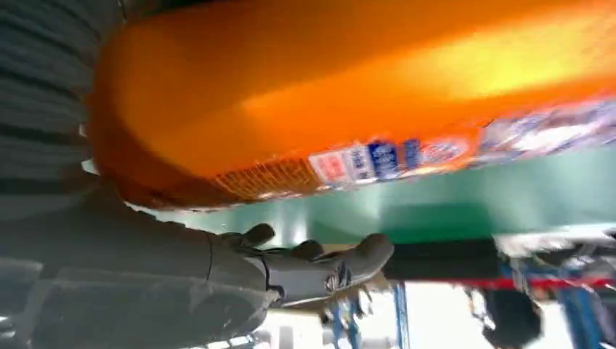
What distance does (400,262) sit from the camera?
0.727 metres

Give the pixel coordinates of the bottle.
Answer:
(349,94)

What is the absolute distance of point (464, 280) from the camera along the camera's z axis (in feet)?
2.259
